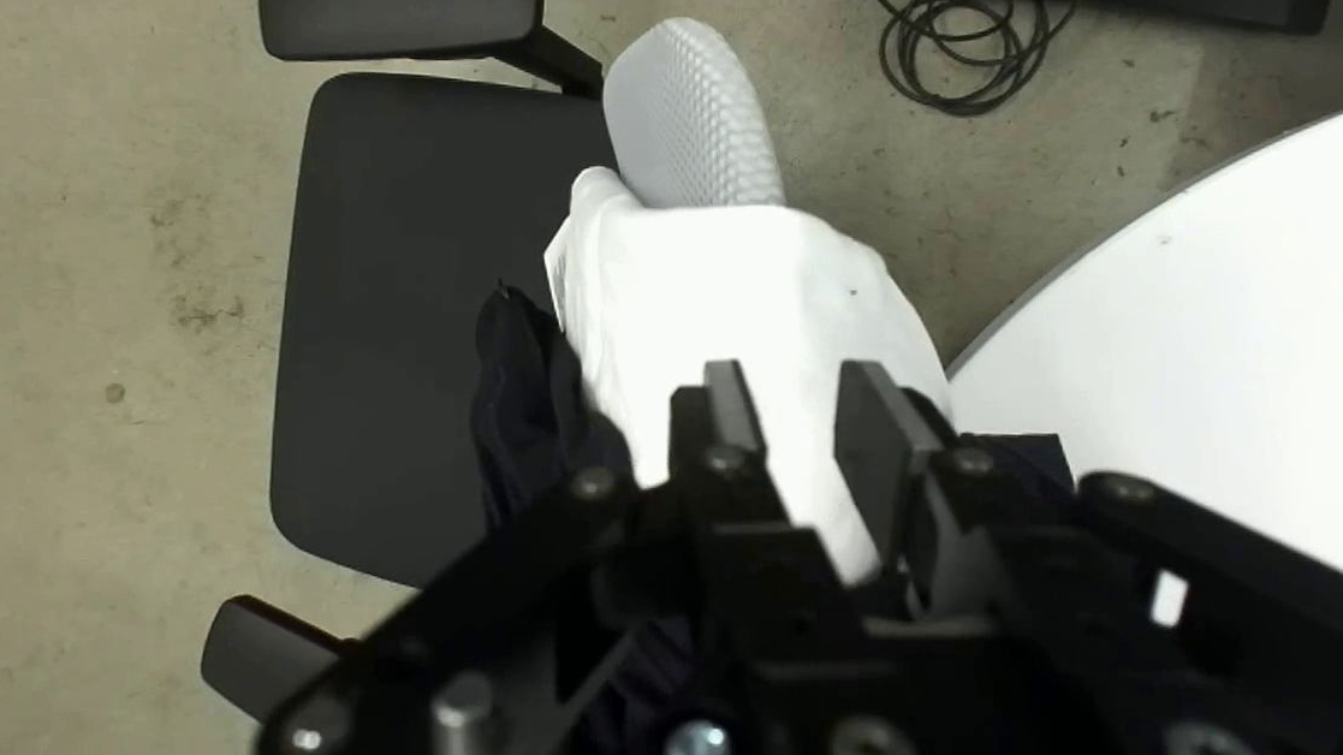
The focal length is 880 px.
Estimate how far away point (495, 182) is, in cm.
81.3
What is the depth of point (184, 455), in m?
1.42
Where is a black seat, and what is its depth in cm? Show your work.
Pixel: (443, 161)
Opposite edges: (397, 579), (468, 82)
Apparent size = sqrt((468 - 397)^2 + (579 - 82)^2) = 502 px
True size ≈ 48.2 cm
Depth = focal length * true size / apparent size = 880 * 48.2 / 502 = 84.5 cm
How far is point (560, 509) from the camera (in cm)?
11.5
